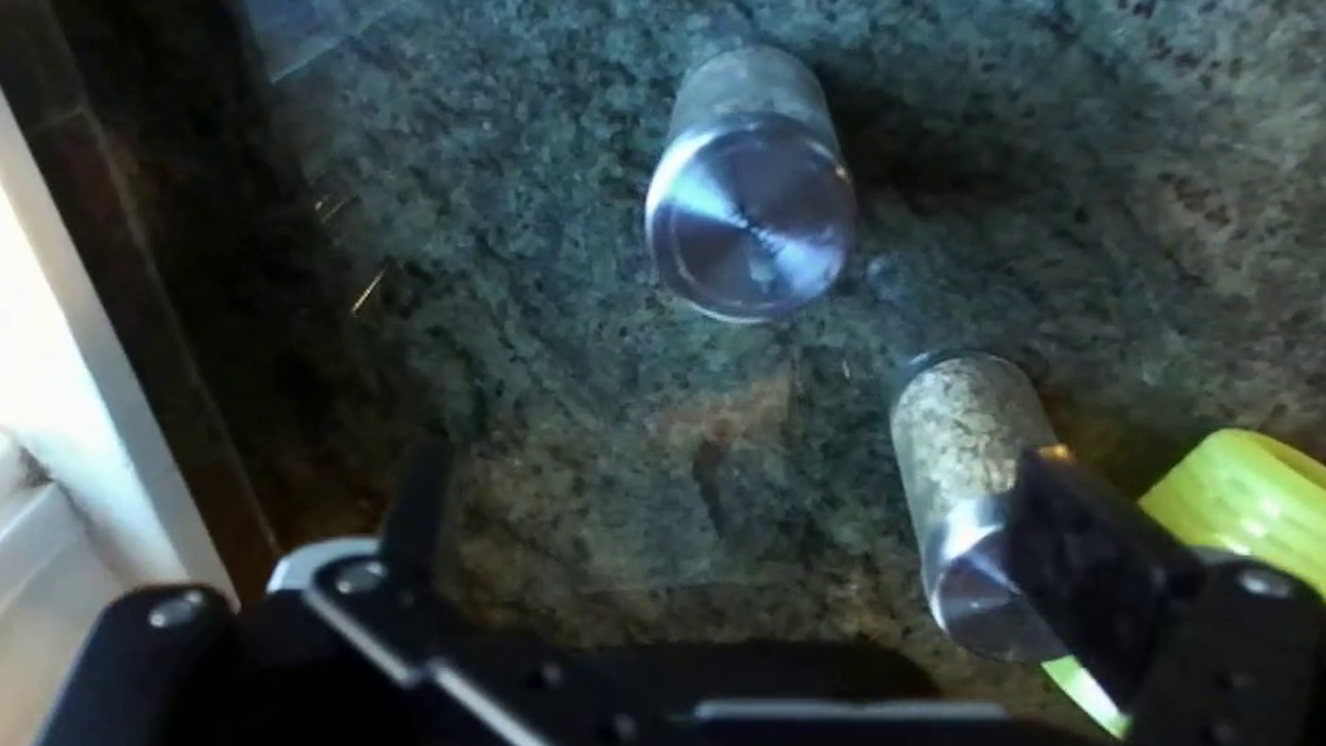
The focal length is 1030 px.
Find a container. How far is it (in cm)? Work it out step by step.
Position in the image: (747, 194)
Edges: (645, 219), (839, 155)
Apparent size = sqrt((839 - 645)^2 + (219 - 155)^2) = 204 px
Physical size ≈ 4.1 cm
Distance = focal length * physical size / apparent size = 1030 * 4.1 / 204 = 20.7 cm
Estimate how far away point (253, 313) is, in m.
0.35
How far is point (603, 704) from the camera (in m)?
0.09
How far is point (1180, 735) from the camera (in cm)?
8.4
